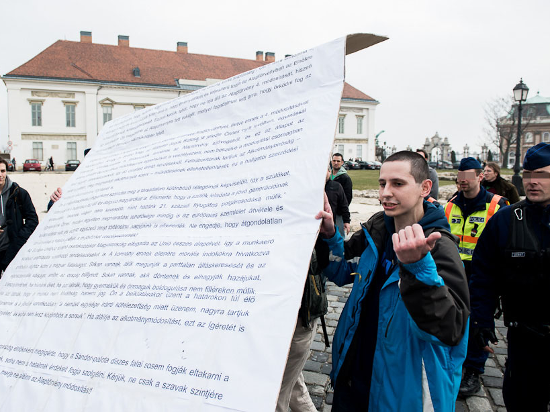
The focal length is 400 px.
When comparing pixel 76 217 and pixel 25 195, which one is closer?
pixel 76 217

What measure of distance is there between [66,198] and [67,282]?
30.9 inches

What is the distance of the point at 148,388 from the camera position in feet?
4.13

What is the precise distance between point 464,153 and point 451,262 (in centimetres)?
6104

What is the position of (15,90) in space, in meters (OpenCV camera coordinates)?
(-27.99, -12.40, 42.57)

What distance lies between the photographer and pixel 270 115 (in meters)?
1.71

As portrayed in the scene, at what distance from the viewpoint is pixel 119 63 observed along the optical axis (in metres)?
48.9

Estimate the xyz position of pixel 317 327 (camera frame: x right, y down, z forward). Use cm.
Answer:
(54, 153, 506)

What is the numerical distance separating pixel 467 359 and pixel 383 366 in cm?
242

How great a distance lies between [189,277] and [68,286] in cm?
66

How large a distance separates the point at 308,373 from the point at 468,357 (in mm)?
1497

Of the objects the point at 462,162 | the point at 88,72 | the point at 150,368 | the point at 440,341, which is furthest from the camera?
the point at 88,72

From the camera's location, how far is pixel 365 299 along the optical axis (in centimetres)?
197

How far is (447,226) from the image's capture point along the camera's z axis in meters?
1.88

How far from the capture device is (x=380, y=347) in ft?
5.92

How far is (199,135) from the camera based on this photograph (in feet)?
6.46

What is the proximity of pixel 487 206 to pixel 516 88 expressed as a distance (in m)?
13.0

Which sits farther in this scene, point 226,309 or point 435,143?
point 435,143

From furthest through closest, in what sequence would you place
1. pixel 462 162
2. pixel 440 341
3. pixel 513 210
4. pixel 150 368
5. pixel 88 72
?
pixel 88 72
pixel 462 162
pixel 513 210
pixel 440 341
pixel 150 368

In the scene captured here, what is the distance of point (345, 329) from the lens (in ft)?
6.47

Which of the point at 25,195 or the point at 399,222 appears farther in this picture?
the point at 25,195

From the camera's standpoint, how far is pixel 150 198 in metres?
1.88

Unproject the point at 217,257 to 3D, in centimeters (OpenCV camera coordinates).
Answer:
(-21, 19, 145)
